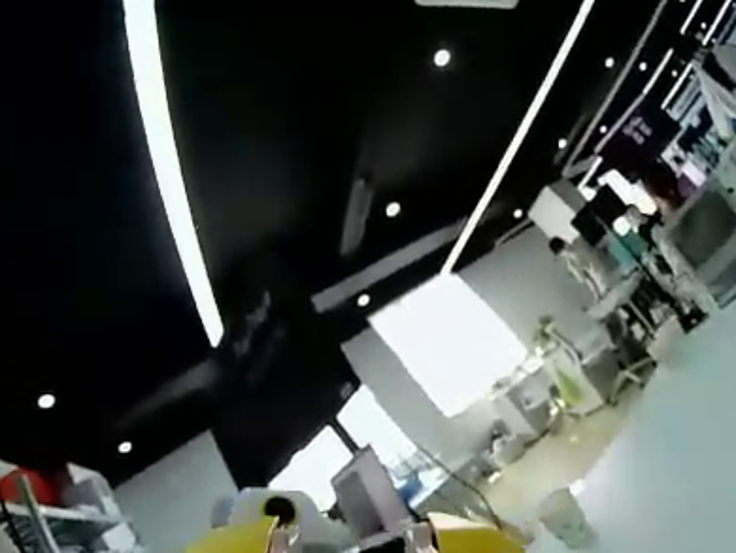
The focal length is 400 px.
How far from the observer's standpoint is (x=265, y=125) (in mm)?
2525

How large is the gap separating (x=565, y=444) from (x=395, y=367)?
8.177 feet

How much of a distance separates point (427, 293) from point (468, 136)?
8.245 feet

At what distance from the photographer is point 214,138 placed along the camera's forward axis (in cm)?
233.8

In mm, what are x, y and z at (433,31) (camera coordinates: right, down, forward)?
(507, -1926, 2657)

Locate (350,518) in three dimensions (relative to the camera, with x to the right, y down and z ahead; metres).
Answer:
(-0.043, 0.620, 0.895)

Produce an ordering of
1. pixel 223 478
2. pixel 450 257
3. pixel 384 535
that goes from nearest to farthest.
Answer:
pixel 384 535 → pixel 223 478 → pixel 450 257

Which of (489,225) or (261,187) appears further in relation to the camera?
(489,225)

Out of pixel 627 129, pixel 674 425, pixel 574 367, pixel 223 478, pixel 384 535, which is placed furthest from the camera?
pixel 223 478

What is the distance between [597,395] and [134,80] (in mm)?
4159

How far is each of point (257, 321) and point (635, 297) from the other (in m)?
3.848

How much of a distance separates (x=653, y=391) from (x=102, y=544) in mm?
3584

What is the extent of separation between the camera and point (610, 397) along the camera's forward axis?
3.219 meters

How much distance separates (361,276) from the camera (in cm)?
469.9

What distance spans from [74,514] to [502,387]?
14.951ft

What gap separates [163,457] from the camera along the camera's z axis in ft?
12.759

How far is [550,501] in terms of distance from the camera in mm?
500

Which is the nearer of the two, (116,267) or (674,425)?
(674,425)

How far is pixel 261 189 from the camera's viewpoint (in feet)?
9.720

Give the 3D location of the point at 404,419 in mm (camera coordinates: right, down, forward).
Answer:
(472, 1790, 4772)

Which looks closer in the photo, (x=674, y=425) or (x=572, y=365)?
(x=674, y=425)

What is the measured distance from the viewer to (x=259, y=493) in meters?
0.240

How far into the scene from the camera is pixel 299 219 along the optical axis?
3521mm
